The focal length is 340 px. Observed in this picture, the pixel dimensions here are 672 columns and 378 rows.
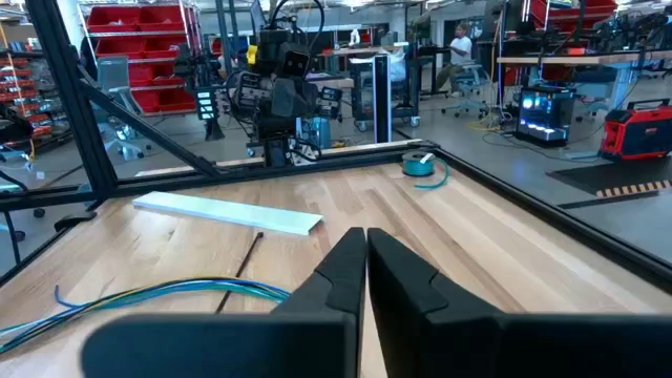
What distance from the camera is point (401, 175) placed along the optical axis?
676mm

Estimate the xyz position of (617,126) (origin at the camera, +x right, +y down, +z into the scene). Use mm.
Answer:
(2093, -467, 2481)

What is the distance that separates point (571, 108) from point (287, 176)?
3.20m

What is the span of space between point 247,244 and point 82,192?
17.44 inches

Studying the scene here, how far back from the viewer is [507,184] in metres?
0.56

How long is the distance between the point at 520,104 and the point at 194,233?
3.52 metres

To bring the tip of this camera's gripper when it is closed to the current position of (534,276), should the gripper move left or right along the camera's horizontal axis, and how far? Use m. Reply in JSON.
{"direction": "right", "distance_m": 0.200}

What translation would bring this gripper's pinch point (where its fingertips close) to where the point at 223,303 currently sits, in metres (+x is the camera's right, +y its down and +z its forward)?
(-0.128, 0.102, 0.250)

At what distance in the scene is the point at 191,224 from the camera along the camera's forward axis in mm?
548

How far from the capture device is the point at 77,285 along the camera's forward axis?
41.1cm

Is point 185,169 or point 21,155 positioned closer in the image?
point 185,169

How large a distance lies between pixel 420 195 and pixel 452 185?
0.07 meters

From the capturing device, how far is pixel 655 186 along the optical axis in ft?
6.83

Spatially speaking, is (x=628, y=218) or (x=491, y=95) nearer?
(x=628, y=218)

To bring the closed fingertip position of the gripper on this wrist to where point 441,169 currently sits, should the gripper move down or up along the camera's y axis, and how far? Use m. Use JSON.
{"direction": "up", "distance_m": 0.060}

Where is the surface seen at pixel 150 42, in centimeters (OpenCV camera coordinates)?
(-188.4, -151.3, 346.1)

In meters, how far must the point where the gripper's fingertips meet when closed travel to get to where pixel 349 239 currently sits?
0.02

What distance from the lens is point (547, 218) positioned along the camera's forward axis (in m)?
0.46

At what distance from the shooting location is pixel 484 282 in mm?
352

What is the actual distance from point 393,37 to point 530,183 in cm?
229.8

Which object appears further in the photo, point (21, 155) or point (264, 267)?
point (21, 155)

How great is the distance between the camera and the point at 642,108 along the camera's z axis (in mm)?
2466

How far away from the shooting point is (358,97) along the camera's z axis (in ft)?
11.35

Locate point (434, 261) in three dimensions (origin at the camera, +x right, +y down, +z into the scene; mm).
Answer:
(116, 84, 395)

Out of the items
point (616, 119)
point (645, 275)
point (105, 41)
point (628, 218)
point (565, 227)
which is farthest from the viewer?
point (105, 41)

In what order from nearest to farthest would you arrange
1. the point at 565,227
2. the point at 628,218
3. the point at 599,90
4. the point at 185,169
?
the point at 565,227, the point at 185,169, the point at 628,218, the point at 599,90

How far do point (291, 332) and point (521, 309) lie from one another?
13.49 inches
